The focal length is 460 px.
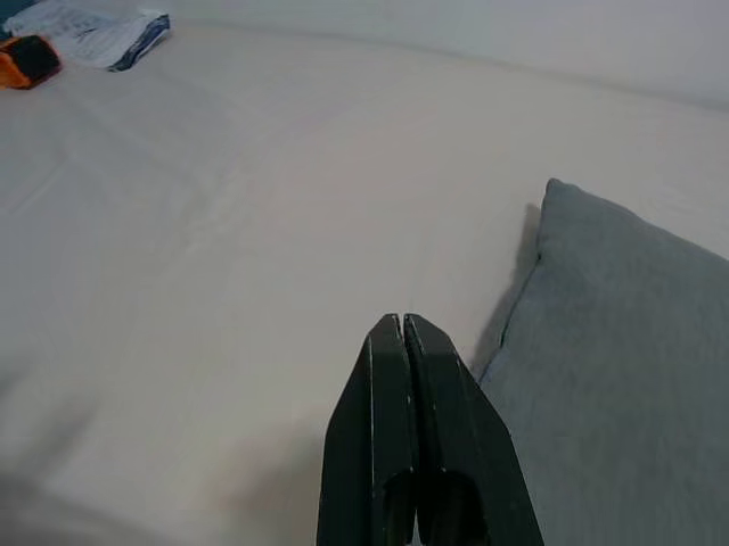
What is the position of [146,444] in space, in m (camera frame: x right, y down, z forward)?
(-0.159, 0.130, 0.343)

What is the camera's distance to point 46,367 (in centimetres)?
38.2

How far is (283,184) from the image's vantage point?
544 mm

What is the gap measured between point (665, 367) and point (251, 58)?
2.495 feet

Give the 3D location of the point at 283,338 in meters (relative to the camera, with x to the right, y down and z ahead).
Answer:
(-0.068, 0.060, 0.399)

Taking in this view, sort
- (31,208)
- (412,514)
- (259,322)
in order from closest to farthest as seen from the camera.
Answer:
(412,514), (259,322), (31,208)

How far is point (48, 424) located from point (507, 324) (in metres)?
0.354

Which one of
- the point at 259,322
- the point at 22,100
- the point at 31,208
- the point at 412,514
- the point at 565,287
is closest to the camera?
the point at 412,514

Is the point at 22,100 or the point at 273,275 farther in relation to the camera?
the point at 22,100

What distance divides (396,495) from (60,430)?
0.375 metres

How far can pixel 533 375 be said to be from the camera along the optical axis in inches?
11.67

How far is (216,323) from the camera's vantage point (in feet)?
1.340

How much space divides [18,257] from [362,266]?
1.161ft

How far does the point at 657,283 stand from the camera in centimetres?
34.3

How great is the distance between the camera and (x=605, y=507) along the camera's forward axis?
241mm

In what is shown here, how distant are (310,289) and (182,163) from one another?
27.0 cm

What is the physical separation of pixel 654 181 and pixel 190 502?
2.053 ft

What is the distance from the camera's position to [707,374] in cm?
29.3

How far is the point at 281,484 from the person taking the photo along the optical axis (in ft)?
1.063

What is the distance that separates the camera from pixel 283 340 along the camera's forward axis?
398 millimetres

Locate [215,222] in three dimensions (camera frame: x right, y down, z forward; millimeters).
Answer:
(-156, -49, 499)

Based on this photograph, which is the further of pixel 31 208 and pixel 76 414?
pixel 31 208

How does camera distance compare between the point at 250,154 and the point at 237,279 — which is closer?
the point at 237,279
